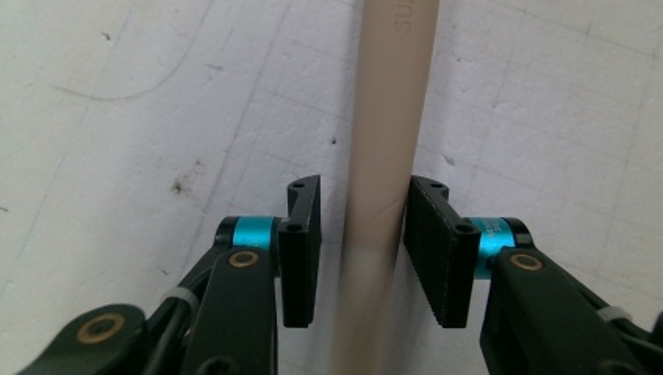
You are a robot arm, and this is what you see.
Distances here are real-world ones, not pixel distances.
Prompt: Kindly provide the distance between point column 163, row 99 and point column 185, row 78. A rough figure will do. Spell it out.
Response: Ten millimetres

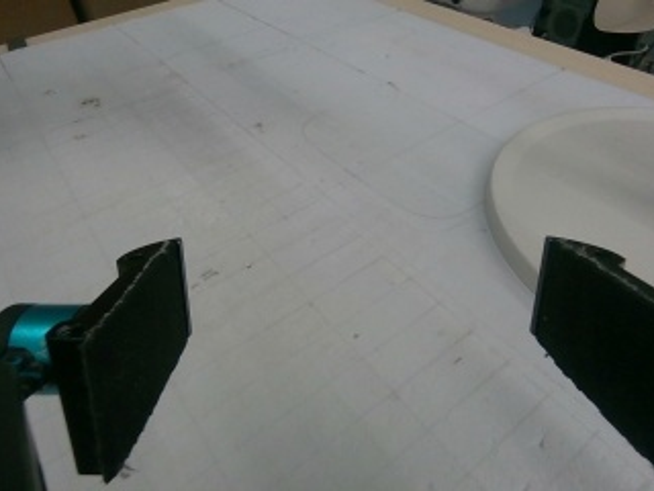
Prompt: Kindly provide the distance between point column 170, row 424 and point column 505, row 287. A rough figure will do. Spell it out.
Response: One hundred sixty-four millimetres

